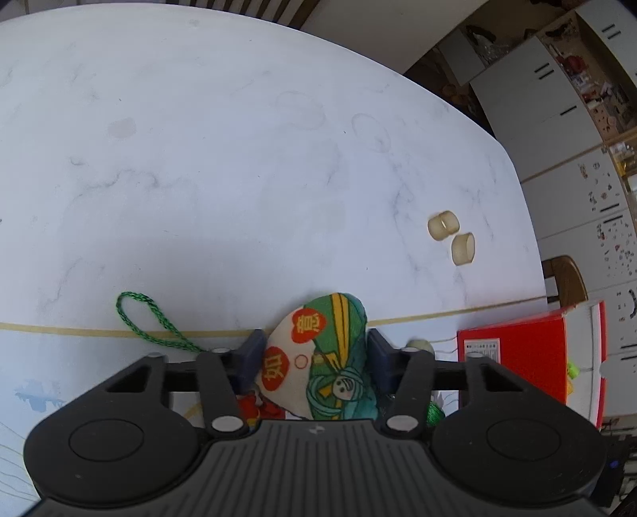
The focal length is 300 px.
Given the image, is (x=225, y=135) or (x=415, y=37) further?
(x=415, y=37)

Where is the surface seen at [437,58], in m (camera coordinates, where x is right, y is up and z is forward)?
(1.188, 1.991, 2.207)

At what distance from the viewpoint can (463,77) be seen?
2053 mm

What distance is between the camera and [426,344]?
227mm

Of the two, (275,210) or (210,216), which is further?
(275,210)

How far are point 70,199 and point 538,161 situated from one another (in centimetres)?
227.5

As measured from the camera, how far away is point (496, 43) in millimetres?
1709

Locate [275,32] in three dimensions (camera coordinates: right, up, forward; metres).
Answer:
(-0.042, 0.238, 0.238)

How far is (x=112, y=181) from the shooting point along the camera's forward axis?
14.0 cm

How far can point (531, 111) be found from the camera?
1525 millimetres

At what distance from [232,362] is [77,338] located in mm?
94

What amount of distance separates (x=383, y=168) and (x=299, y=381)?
0.669ft

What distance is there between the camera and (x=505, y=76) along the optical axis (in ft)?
5.489

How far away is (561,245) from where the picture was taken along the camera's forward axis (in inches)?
54.11

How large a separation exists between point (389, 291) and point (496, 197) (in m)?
0.292

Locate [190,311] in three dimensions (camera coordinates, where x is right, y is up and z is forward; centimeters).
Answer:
(-6.7, -2.7, 14.9)

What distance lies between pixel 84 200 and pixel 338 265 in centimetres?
17.0

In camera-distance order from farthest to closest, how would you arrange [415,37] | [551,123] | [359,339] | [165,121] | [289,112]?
1. [551,123]
2. [415,37]
3. [289,112]
4. [165,121]
5. [359,339]

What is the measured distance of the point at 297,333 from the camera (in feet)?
0.437

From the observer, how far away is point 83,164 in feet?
0.429

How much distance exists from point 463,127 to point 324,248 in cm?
35.4

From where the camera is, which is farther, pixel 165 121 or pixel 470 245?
pixel 470 245

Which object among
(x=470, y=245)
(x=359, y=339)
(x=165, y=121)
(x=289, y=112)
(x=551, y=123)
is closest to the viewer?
(x=359, y=339)
